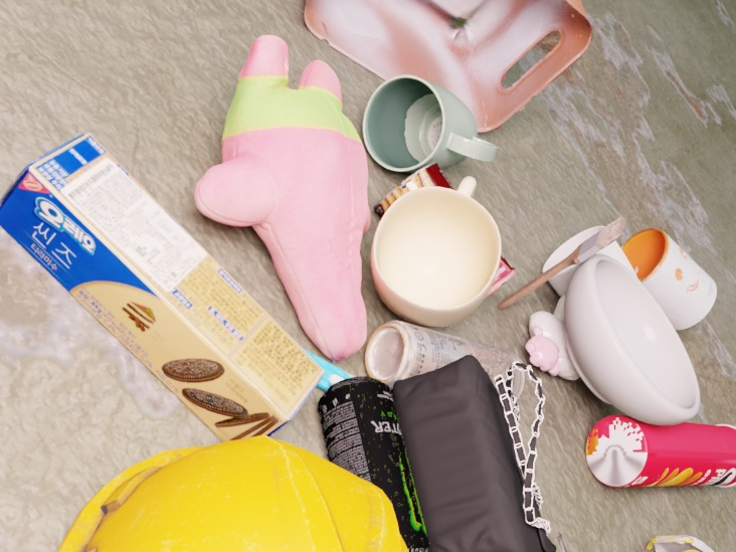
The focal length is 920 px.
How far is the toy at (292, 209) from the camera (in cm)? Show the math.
Opposite edges: (325, 63), (325, 356)
Physical size ≈ 21.8 cm
Size in the image = 356 - 63 = 293 px
Depth = focal length · physical size / size in the image = 920 · 21.8 / 293 = 68.5 cm
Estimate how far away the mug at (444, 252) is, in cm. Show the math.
Opposite edges: (435, 187), (435, 327)
Physical size ≈ 11.0 cm
Size in the image = 327 - 187 = 140 px
Depth = focal length · physical size / size in the image = 920 · 11.0 / 140 = 72.3 cm
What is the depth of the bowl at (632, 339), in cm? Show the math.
Opposite edges: (582, 262), (687, 421)
Physical size ≈ 17.9 cm
Size in the image = √((687 - 582)² + (421 - 262)²) = 191 px
Depth = focal length · physical size / size in the image = 920 · 17.9 / 191 = 86.2 cm
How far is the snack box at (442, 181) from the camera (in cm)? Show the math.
Opposite edges: (399, 183), (503, 286)
Physical size ≈ 12.8 cm
Size in the image = √((503 - 399)² + (286 - 183)²) = 146 px
Depth = focal length · physical size / size in the image = 920 · 12.8 / 146 = 80.7 cm
